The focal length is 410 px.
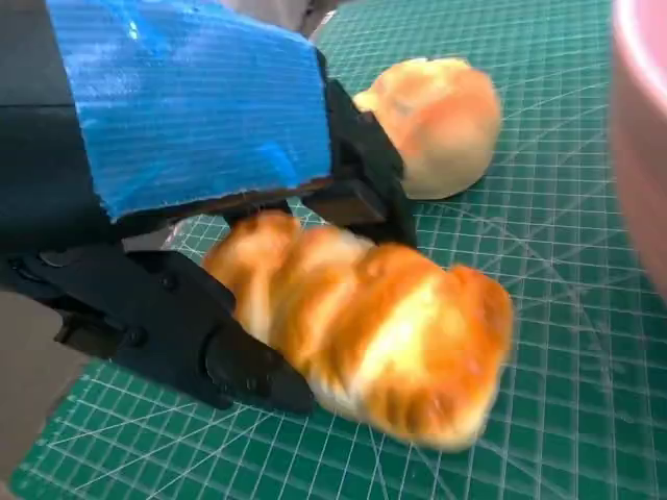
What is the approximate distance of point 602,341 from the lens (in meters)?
0.14

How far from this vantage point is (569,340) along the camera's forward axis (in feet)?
0.48

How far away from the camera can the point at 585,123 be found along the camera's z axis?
8.30 inches

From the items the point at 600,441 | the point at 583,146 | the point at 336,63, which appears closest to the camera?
the point at 600,441

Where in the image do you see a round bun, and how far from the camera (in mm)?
[431,125], 178 mm

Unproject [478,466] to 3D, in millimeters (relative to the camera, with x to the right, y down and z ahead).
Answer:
(47, 68, 129)

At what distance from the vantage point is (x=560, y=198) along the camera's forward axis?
0.18 m

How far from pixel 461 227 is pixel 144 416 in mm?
161

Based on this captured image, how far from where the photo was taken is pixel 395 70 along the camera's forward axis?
7.61 inches

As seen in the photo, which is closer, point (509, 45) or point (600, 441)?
point (600, 441)

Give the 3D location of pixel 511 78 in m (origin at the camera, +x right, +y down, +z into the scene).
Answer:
(0.110, -0.107, 0.250)

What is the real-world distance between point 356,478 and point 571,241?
0.13 metres

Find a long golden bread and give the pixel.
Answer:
(376,333)

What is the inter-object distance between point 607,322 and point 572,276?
0.02 meters

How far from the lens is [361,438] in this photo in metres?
0.14

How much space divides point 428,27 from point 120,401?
328 millimetres

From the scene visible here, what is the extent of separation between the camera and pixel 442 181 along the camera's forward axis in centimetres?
19.2

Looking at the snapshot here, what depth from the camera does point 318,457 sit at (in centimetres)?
14.2

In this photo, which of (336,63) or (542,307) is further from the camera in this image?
(336,63)
